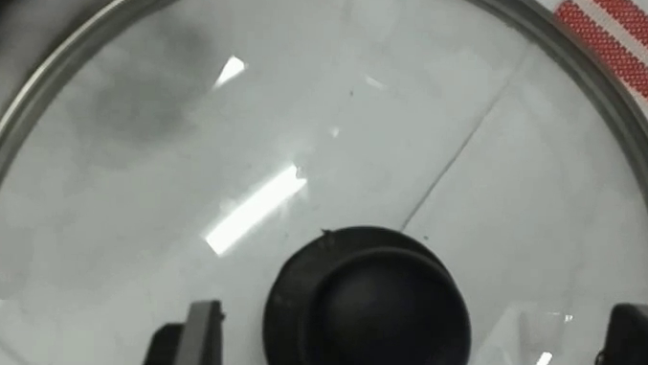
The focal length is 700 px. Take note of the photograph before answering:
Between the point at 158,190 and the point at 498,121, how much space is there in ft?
0.398

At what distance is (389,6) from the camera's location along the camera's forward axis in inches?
9.98

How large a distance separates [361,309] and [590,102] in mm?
121

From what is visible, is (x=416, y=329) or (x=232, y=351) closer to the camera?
(x=416, y=329)

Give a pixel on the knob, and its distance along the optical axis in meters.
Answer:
(387, 333), 0.204 meters

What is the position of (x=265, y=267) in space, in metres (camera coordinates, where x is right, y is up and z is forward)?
(-0.020, -0.029, 0.237)

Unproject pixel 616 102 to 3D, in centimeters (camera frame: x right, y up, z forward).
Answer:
(10.3, 2.7, 25.9)

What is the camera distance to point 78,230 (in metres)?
0.228

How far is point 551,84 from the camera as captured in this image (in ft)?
0.856

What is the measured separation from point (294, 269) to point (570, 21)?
137 mm

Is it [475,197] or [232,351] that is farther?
[475,197]

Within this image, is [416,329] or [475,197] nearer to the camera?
[416,329]

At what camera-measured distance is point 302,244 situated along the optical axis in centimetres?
24.0

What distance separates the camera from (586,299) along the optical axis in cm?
25.5

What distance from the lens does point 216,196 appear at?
23.7 centimetres

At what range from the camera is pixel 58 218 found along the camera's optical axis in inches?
8.93

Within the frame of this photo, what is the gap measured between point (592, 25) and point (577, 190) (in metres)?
0.060

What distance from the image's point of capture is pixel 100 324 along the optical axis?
22.5cm
